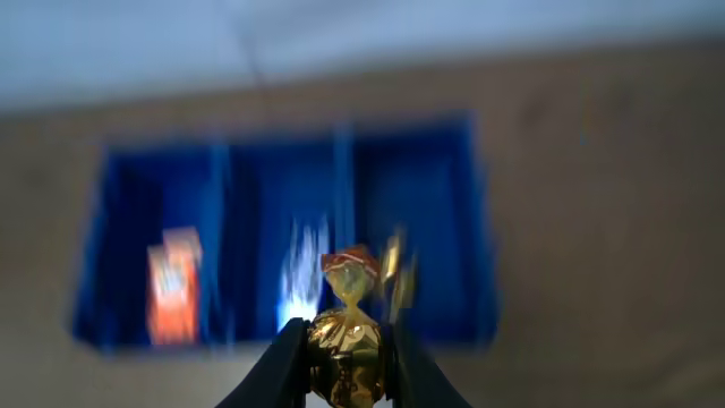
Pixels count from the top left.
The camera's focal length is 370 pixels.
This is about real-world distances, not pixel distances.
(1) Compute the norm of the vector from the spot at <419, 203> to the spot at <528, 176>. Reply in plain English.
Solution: Straight line: 0.107 metres.
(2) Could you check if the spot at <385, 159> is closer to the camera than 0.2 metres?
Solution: nope
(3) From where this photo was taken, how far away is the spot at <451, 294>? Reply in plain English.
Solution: Somewhere near 0.315 metres.
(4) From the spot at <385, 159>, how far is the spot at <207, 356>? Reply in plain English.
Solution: Approximately 0.235 metres.
